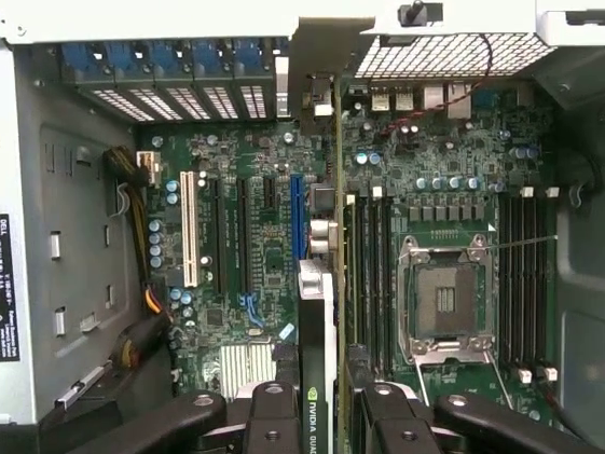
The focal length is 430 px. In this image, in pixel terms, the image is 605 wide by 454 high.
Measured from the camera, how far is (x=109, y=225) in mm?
273

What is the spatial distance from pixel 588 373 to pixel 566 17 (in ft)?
0.818

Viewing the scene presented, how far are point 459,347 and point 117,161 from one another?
284mm

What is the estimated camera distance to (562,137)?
12.94 inches

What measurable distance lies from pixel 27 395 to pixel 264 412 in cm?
14.8

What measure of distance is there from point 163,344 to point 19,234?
148mm

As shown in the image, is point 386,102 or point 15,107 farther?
point 386,102

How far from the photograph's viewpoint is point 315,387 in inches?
5.21

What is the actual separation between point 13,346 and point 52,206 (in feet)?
0.219

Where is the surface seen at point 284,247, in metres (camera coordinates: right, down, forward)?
(-0.014, 0.016, 0.331)

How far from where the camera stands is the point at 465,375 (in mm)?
342

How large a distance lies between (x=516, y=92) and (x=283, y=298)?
0.234 m

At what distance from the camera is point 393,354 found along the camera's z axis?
0.337 meters

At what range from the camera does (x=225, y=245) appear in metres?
0.328

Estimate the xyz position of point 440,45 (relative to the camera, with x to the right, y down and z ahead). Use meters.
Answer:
(0.077, -0.101, 0.237)

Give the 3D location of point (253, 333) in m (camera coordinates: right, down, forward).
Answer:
(-0.038, 0.083, 0.330)

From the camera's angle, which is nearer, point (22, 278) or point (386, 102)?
point (22, 278)

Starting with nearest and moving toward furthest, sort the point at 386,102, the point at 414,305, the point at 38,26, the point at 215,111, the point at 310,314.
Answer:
the point at 310,314 → the point at 38,26 → the point at 215,111 → the point at 386,102 → the point at 414,305

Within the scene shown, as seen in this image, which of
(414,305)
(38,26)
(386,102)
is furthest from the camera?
(414,305)

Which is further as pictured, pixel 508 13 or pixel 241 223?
pixel 241 223

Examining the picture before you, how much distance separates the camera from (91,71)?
212 millimetres

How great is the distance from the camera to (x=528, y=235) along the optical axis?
0.337 meters

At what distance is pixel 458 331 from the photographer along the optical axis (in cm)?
33.8
